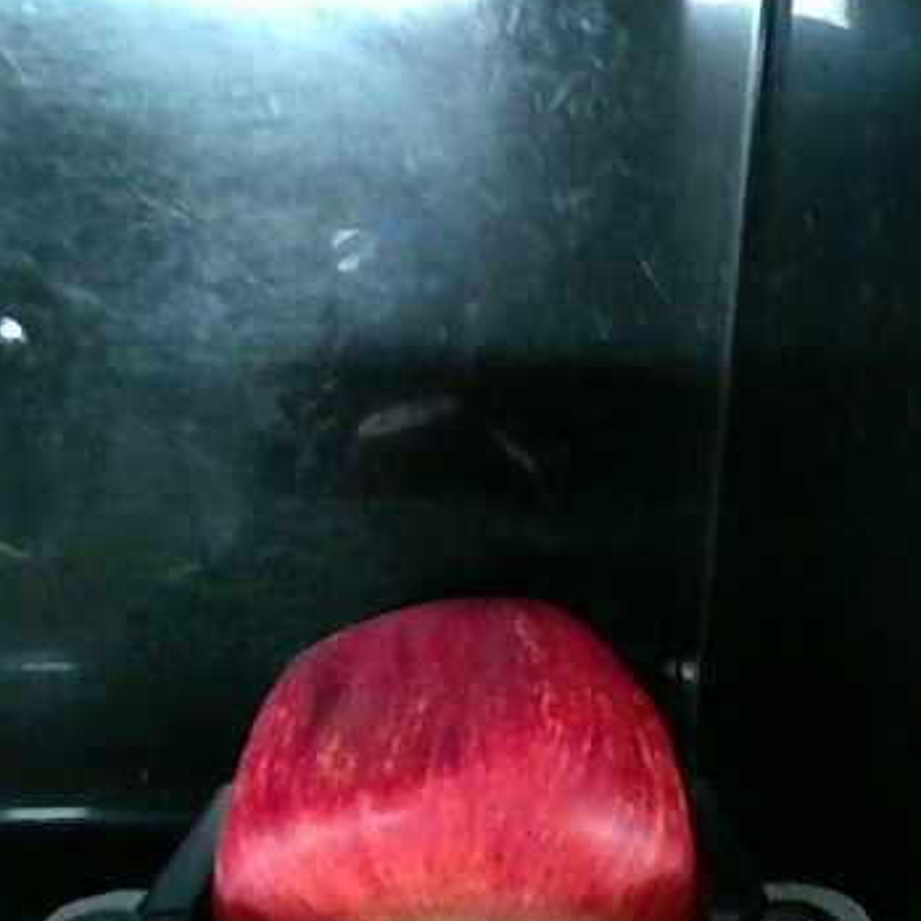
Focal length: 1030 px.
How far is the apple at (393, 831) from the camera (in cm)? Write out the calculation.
Physical size ≈ 5.7 cm
Edges: (222, 831), (690, 831)
Apparent size = 690 - 222 = 468 px
Depth = focal length · physical size / apparent size = 1030 · 5.7 / 468 = 12.5 cm
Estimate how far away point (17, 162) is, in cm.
19.9
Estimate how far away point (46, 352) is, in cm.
20.8
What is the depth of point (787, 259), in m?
0.19
